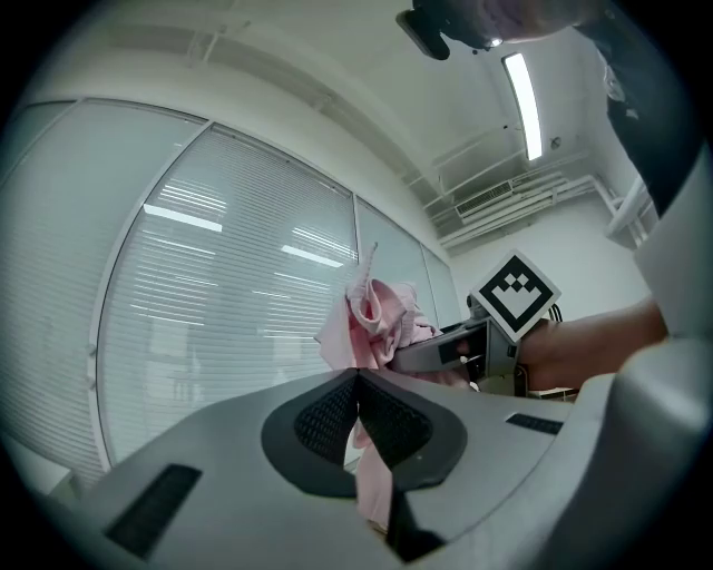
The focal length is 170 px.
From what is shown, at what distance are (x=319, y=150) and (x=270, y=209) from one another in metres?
0.81

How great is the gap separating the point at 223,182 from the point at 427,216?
2746 millimetres

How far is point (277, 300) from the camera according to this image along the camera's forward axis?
652 millimetres

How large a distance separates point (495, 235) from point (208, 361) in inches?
141.17

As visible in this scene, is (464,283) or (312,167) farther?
(464,283)

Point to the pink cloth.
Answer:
[373, 484]

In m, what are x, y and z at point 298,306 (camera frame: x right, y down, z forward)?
(-0.251, 0.089, 0.704)

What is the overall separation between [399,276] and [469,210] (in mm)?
1755

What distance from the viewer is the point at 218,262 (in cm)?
52.3

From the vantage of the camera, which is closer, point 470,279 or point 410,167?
point 410,167

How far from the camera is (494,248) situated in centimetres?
229.6

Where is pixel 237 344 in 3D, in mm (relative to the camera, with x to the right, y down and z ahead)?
(-411, 203, 500)

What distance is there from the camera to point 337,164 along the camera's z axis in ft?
4.01

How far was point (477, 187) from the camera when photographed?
7.141 feet

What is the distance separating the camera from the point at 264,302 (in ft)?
2.00

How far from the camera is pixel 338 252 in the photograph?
95.8 centimetres

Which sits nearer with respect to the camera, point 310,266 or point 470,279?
point 310,266

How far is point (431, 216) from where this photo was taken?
2685mm
